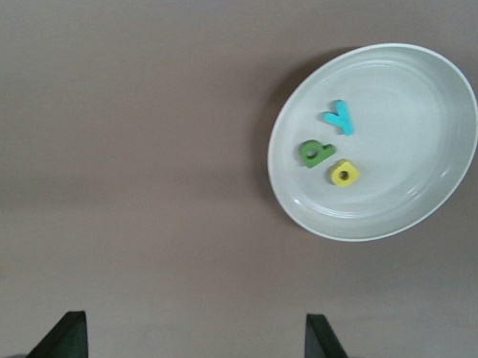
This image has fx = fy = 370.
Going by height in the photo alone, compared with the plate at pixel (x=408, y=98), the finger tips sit lower.
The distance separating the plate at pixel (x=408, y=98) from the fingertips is 29.7 cm.
